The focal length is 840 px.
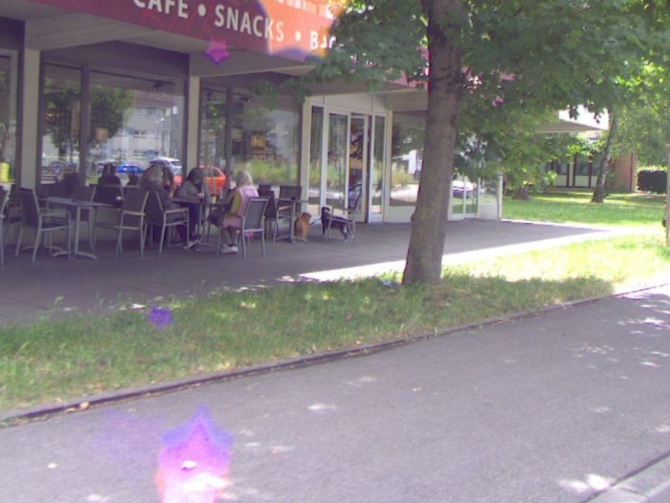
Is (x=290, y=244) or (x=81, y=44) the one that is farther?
(x=290, y=244)

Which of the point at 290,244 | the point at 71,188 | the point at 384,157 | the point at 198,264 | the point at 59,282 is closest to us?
the point at 59,282

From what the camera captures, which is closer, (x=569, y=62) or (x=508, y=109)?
(x=569, y=62)

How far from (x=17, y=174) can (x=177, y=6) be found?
3501 mm

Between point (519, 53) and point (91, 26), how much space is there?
574cm

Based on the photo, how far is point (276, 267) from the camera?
11.6m

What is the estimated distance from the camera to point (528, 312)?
8.42 meters

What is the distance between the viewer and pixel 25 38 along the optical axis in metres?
11.4

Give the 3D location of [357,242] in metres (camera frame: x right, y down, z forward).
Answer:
(0.36, -0.16, 15.60)

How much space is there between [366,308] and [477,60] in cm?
285

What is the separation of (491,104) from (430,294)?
2069mm

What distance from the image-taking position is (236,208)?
12.7m

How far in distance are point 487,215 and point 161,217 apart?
14.7 meters

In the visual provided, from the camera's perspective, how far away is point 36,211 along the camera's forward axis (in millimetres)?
11864

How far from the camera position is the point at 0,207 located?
10890 millimetres

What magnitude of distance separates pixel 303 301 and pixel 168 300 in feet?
4.45

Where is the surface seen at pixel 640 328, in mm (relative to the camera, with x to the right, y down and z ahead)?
(2593, 611, 8021)

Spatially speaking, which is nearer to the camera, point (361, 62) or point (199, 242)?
point (361, 62)

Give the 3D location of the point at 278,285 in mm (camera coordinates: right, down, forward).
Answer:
(-622, 350, 9103)

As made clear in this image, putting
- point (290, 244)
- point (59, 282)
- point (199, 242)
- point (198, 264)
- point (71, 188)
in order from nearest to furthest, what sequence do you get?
point (59, 282), point (198, 264), point (71, 188), point (199, 242), point (290, 244)

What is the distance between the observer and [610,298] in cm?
971

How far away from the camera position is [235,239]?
1311 cm

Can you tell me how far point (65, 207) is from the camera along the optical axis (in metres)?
12.4
